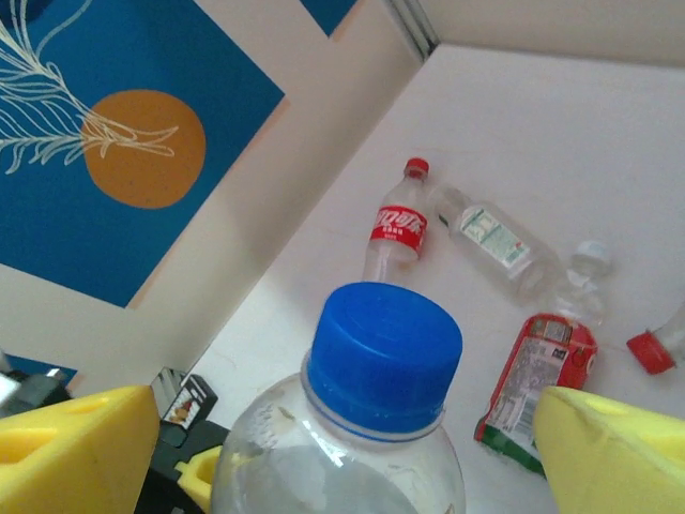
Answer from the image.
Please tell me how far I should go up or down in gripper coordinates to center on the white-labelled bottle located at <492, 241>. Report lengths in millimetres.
down: 98
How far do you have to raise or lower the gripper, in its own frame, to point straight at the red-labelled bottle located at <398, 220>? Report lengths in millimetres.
down: 110
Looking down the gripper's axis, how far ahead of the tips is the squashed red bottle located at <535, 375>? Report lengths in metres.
0.186
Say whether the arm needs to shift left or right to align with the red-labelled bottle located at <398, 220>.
right
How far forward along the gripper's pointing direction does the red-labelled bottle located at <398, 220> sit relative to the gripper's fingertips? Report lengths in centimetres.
39.0
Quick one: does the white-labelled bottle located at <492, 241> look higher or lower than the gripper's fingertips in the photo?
higher
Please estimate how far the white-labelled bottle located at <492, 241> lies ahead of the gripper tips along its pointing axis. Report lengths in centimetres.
30.4
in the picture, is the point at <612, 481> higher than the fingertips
no
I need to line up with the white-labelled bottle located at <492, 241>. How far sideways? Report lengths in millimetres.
right: 144
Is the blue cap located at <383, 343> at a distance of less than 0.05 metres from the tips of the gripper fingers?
yes
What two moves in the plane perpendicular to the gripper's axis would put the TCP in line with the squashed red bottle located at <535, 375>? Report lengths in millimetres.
right: 151, then down: 160
